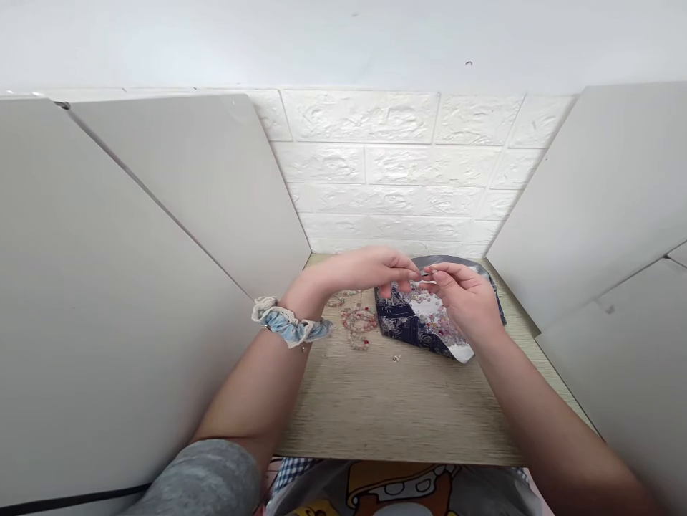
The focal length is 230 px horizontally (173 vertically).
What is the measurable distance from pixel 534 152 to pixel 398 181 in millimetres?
198

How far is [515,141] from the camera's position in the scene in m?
0.28

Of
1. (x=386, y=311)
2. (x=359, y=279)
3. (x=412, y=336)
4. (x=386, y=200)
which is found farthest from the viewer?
(x=386, y=200)

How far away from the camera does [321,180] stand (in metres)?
0.39

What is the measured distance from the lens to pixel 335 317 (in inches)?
14.92

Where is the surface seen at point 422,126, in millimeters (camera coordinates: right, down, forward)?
(106, -232, 291)

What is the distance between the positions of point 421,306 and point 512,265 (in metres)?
0.19

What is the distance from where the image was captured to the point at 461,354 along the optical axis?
0.899ft

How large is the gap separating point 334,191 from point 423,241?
220 mm

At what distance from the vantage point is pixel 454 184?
34.7 centimetres

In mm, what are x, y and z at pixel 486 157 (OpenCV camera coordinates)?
(208, -194, 304)

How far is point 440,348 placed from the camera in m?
0.29

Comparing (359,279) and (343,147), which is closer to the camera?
(359,279)

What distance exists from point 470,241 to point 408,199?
0.590ft

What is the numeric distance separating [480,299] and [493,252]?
27.2 cm

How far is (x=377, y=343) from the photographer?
0.33 meters

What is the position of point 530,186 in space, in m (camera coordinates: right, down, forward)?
(0.283, -0.144, 0.305)

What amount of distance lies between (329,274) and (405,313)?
18.2cm

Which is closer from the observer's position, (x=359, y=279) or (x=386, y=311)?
(x=359, y=279)

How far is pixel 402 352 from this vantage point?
31.4cm

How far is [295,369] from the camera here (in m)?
0.22

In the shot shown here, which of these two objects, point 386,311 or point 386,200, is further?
point 386,200

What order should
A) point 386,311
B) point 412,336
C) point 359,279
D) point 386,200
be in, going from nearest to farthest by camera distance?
point 359,279 < point 412,336 < point 386,311 < point 386,200
